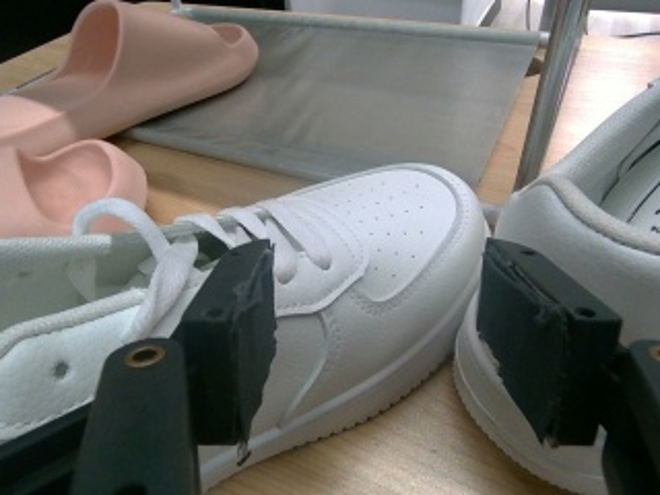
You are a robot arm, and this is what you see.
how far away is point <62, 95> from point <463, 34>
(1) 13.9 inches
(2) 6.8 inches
(1) 13.9 inches
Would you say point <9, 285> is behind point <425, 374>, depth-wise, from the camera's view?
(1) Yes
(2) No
(2) No
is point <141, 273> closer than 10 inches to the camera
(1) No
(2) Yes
(2) Yes
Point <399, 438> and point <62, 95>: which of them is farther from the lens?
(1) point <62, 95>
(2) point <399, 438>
(1) point <62, 95>
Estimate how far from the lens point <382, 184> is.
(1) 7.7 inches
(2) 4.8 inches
(1) 7.7 inches
